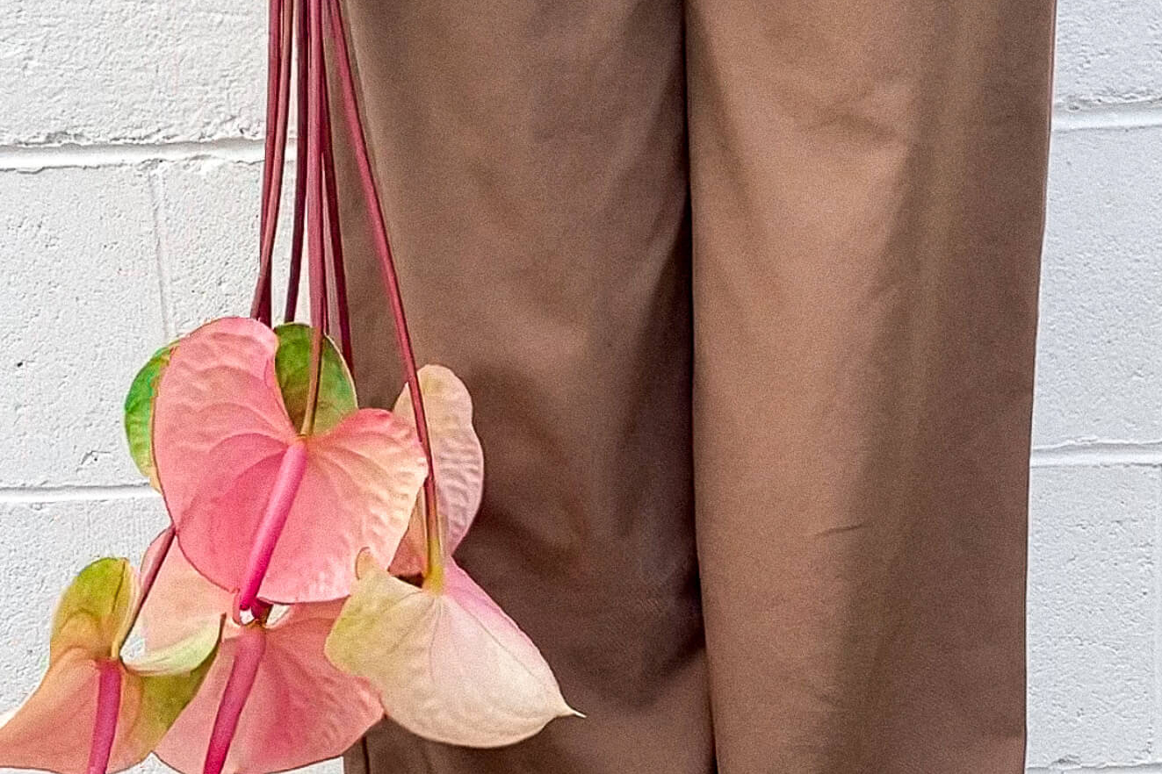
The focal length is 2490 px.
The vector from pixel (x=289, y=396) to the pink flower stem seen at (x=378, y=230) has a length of 0.3 feet.
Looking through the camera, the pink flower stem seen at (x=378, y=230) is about 4.1 feet away.
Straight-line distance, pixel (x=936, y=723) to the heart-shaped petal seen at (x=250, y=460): 1.5 feet.
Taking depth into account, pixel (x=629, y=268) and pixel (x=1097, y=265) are 1.4 feet apart.
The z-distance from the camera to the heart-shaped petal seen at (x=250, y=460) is 4.0 feet.
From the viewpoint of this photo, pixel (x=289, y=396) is 4.1 feet away.
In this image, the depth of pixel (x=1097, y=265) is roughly 5.5 feet.
